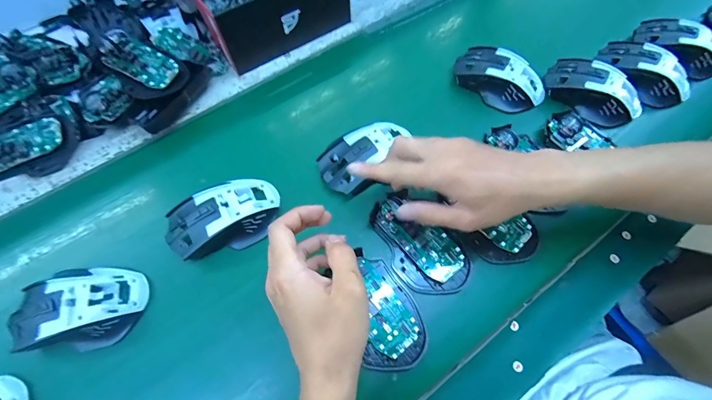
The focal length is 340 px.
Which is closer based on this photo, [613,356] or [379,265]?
[379,265]

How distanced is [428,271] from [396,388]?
0.122 m

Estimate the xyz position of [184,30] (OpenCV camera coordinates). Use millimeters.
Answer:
(-231, -229, 451)

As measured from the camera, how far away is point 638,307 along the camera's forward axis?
0.654m

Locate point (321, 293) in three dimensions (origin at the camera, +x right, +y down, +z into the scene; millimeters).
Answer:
(-23, 63, 226)

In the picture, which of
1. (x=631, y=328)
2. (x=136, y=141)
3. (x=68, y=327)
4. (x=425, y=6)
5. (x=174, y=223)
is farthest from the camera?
(x=631, y=328)

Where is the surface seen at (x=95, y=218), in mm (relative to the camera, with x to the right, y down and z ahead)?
(-287, 20, 369)

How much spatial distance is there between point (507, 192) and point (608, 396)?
0.854ft

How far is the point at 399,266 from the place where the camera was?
33.9cm

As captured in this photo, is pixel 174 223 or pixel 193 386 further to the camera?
pixel 174 223

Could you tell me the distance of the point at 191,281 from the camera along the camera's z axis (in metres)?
0.340

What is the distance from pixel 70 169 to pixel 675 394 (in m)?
0.701

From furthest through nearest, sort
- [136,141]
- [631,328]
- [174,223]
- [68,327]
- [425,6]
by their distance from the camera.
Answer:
[631,328]
[425,6]
[136,141]
[174,223]
[68,327]

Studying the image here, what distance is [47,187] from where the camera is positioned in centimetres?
38.7

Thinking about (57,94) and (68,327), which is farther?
(57,94)

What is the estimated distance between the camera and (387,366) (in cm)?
30.2

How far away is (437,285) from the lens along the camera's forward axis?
1.083 ft

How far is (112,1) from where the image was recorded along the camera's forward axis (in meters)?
0.462

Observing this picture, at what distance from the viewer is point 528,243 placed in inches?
13.57

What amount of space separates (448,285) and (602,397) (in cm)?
20.1

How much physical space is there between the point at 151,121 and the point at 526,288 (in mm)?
471

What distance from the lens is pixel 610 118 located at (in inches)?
16.04

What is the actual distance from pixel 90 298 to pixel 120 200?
0.391 ft
